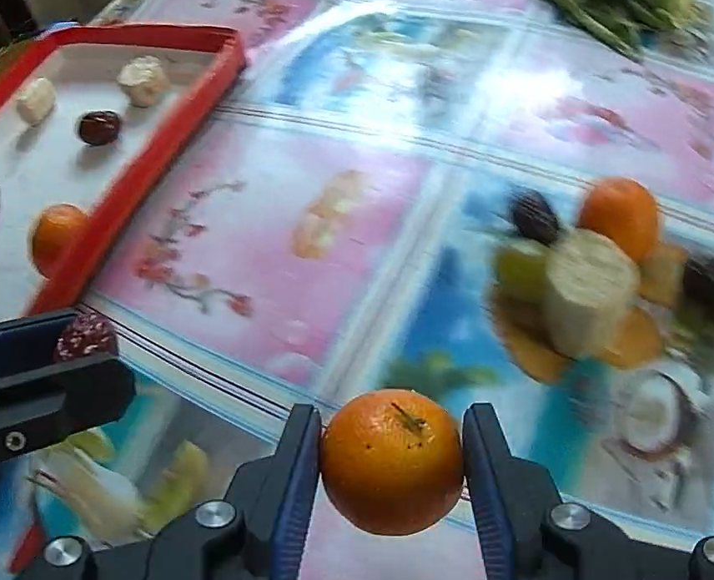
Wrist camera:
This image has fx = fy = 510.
Query: Does the point at <64, 3> fall at a range of less than 72 centimetres from the camera?
Options: Yes | No
Result: No
Query: Depth reading at the point at <538, 422>?
Options: 16.0 centimetres | 23.6 centimetres
Result: 16.0 centimetres
Query: What's the distance from my viewpoint to the point at <608, 363>?
Options: 10.8 centimetres | 16.7 centimetres | 4.6 centimetres | 7.0 centimetres
Result: 16.7 centimetres
Query: the depth at the point at <277, 295>?
Options: 71.1 centimetres | 132.1 centimetres | 20.6 centimetres | 38.2 centimetres
Result: 20.6 centimetres
Query: does the point at <533, 342> sit further than 40 centimetres away from the lens
Options: Yes | No
Result: No
Query: Range to the point at <313, 336>?
Options: 37.5 centimetres | 19.2 centimetres
Result: 19.2 centimetres
Query: Please report the distance between the lens and the point at <379, 577>.
Options: 14.0 centimetres | 51.9 centimetres | 21.7 centimetres | 33.5 centimetres
Result: 14.0 centimetres
